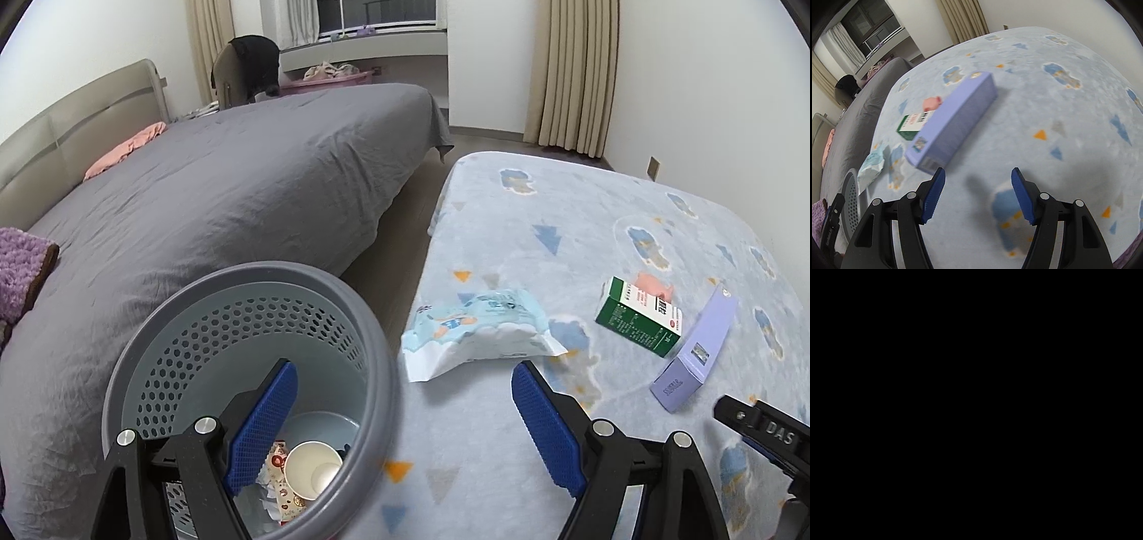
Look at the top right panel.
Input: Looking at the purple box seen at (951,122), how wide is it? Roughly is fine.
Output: Roughly 5 cm.
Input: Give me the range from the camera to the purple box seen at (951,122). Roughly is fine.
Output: Roughly 14 cm.
